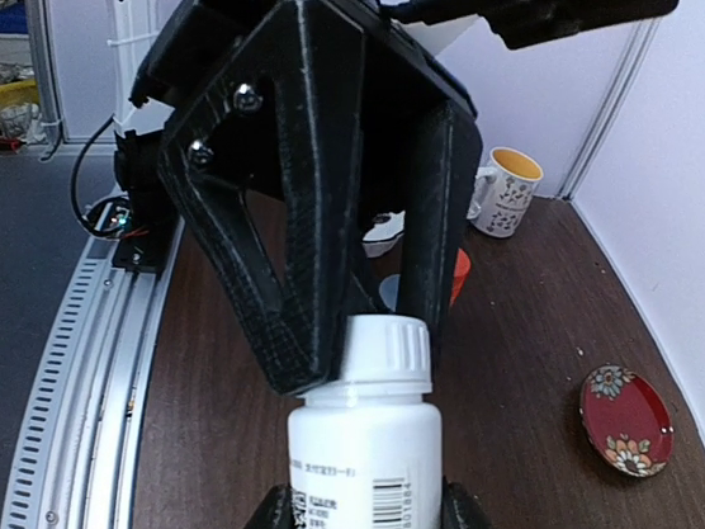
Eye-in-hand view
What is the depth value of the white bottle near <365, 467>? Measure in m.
0.071 m
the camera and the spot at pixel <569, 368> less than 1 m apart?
yes
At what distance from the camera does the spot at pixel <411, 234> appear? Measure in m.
0.110 m
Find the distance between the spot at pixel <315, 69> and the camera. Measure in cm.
7.7 cm
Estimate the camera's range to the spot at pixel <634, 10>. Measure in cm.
7.2 cm
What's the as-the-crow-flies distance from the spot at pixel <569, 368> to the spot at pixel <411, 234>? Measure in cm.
48.6 cm
